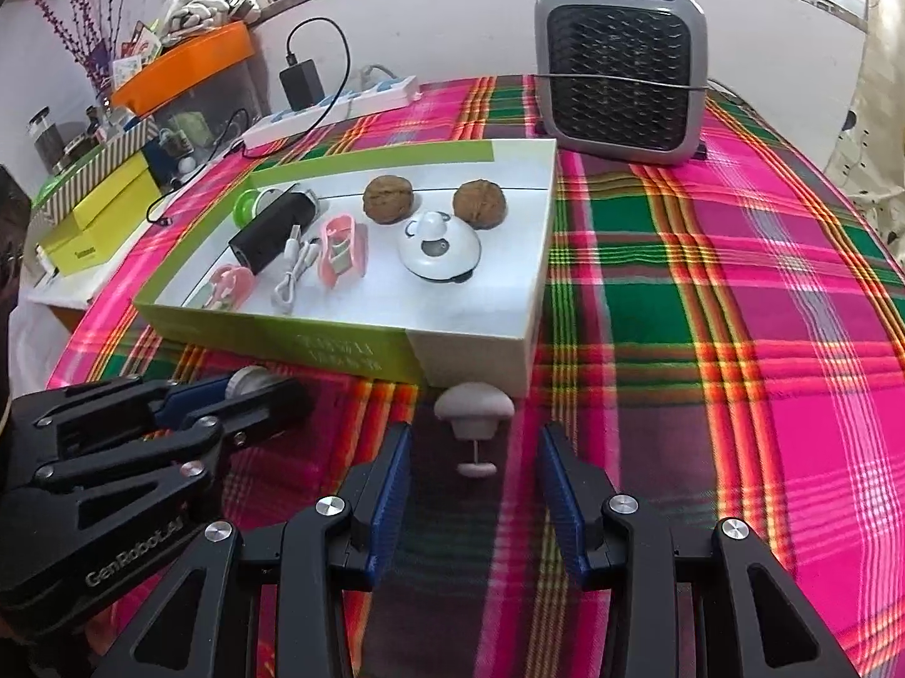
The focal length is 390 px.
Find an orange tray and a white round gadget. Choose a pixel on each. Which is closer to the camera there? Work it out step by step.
Orange tray: at (198, 58), depth ~ 34.9 cm
White round gadget: at (438, 247), depth ~ 17.3 cm
Comparison: 17.3 < 34.9
Answer: white round gadget
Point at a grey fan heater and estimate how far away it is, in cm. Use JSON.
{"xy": [622, 47], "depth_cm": 17.5}
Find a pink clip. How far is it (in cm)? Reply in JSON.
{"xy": [344, 239], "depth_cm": 20.0}
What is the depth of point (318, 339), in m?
0.14
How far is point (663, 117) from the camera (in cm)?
19.5
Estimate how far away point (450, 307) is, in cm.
17.2
